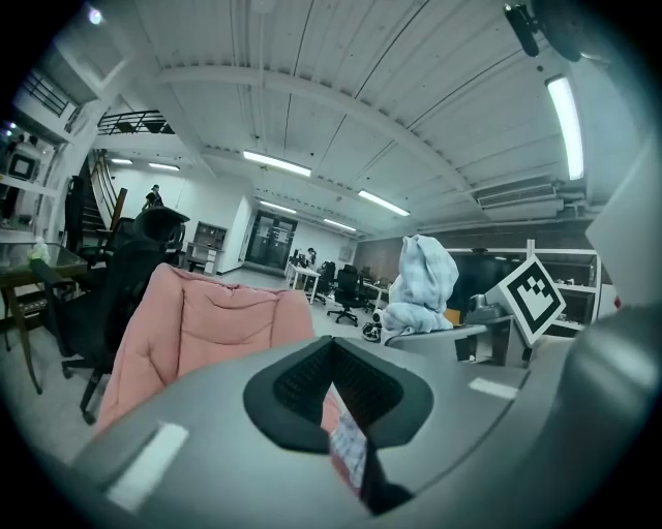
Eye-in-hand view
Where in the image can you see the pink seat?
<198, 332>
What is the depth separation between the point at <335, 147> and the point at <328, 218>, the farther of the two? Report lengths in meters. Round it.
2.8 m.
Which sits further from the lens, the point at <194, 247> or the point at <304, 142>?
The point at <194, 247>.
